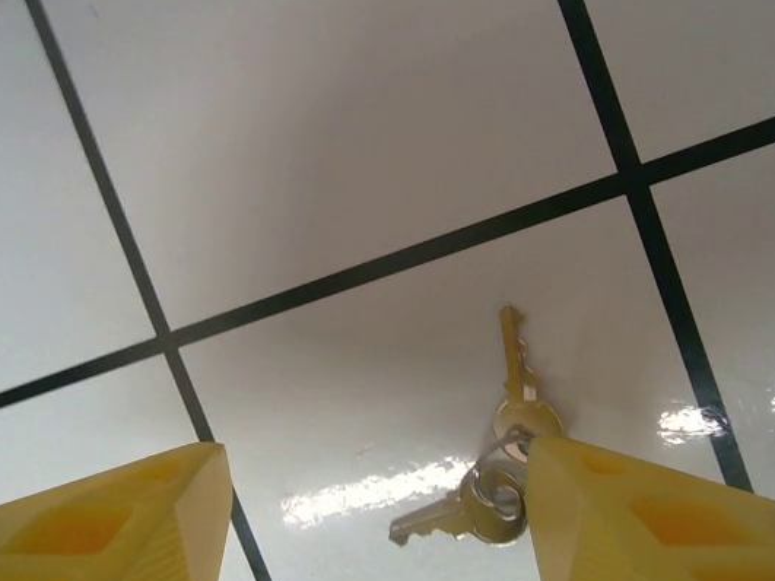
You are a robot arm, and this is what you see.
The key near (521, 410) is at a depth of 4 inches.
Compared with the jaws, the key near (521, 410) is off to the right.
